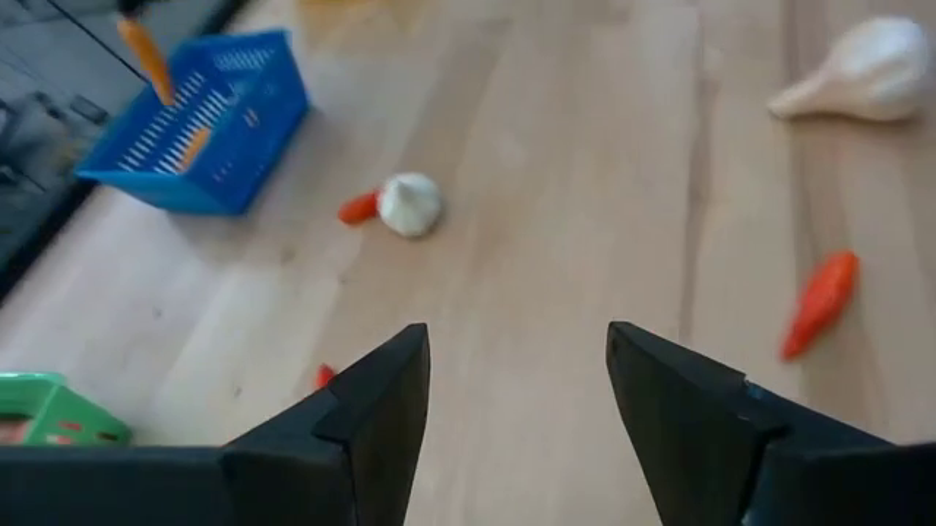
In image terms, is the blue basket at [236, 73] left of the end effector? Write 1 for yes and 0 for no.
1
I want to know the distance between the gripper fingertips and the garlic bulb at [869, 82]. (Unit: centimetres) Just the number.
23.8
Along the gripper's forward direction, how far do the fingertips have left to the blue basket at [236, 73] in centimetres? Just the number.
34.1
